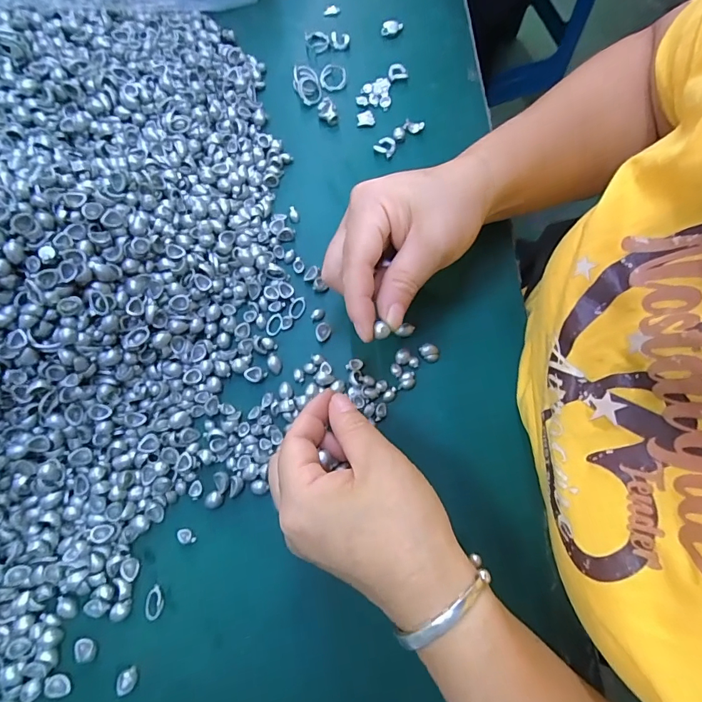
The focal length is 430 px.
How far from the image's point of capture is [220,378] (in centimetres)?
28.8

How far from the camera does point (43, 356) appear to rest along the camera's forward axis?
25.7cm

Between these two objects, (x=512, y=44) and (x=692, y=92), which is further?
(x=512, y=44)

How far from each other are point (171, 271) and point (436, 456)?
213mm

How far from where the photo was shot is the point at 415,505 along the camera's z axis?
7.51 inches

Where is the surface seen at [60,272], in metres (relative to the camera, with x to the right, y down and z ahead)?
(-0.171, -0.046, 0.254)

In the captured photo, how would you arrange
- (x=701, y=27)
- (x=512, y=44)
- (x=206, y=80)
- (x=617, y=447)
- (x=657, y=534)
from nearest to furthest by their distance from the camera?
(x=657, y=534), (x=617, y=447), (x=701, y=27), (x=206, y=80), (x=512, y=44)

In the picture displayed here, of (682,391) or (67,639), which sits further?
(67,639)

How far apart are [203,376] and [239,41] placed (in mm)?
292

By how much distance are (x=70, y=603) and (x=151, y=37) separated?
15.48 inches

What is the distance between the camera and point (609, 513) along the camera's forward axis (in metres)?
0.179

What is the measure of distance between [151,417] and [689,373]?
28.2 cm

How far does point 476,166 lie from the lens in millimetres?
246

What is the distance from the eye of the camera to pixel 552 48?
999 millimetres

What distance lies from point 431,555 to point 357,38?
0.402 m

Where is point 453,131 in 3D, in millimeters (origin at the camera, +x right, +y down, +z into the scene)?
(83, -179, 351)

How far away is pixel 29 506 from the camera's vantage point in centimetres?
25.3

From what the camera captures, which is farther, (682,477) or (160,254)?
(160,254)

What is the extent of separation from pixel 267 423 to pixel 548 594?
20.0 centimetres

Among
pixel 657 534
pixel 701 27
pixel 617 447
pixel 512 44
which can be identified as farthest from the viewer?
pixel 512 44

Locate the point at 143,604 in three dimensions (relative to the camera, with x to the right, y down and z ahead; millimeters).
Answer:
(-120, 147, 251)

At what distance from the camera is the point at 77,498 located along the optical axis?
258 mm

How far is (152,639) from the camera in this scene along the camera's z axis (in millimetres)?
246
